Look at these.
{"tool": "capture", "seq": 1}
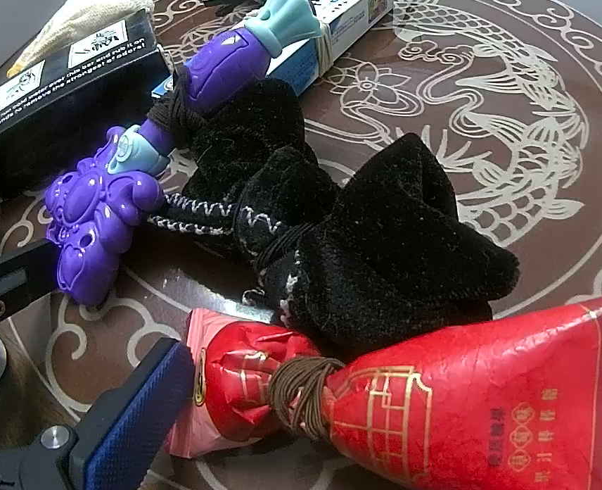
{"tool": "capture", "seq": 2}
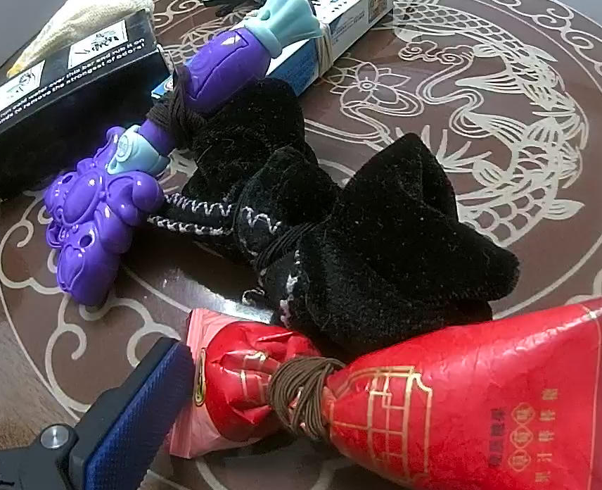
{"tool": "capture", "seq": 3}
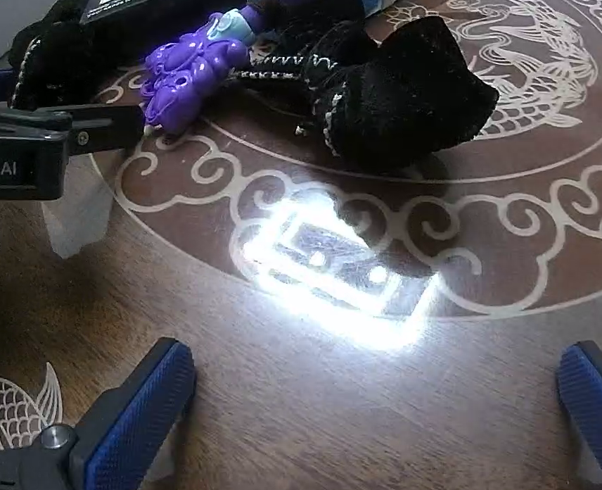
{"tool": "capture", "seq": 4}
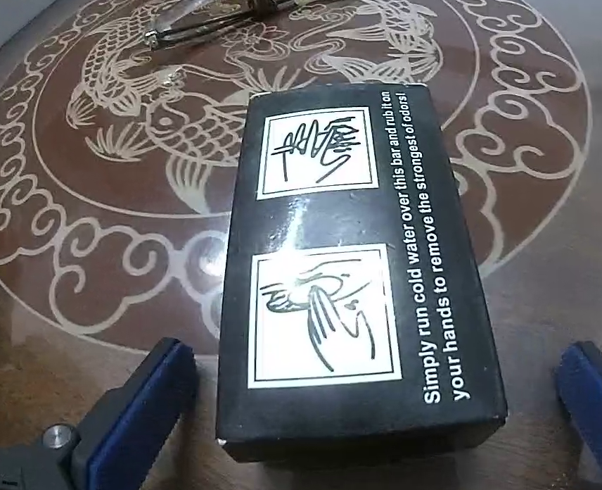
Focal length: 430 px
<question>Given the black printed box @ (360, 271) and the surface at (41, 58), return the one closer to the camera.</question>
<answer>The black printed box @ (360, 271)</answer>
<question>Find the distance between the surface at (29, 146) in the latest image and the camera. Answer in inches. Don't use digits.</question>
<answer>Seven inches</answer>
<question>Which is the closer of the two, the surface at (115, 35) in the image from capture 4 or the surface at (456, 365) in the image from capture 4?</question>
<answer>The surface at (456, 365) in the image from capture 4</answer>
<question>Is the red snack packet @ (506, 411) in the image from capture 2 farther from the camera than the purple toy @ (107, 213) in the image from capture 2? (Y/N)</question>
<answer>N</answer>
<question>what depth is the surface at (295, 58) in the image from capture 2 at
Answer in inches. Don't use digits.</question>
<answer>Six inches</answer>
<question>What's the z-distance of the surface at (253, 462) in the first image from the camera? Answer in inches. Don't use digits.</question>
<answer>Four inches</answer>
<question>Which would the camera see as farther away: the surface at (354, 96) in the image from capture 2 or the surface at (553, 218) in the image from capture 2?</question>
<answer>The surface at (354, 96) in the image from capture 2</answer>
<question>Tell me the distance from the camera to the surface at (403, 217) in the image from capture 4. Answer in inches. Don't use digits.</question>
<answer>Four inches</answer>
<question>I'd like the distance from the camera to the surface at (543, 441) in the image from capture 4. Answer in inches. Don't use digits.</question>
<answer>Four inches</answer>
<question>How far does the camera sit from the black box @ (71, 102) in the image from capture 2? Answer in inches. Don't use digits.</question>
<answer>Six inches</answer>
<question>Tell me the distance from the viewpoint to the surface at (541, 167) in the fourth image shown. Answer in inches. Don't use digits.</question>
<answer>Five inches</answer>
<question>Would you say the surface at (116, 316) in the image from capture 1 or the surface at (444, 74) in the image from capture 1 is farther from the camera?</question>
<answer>The surface at (444, 74) in the image from capture 1</answer>
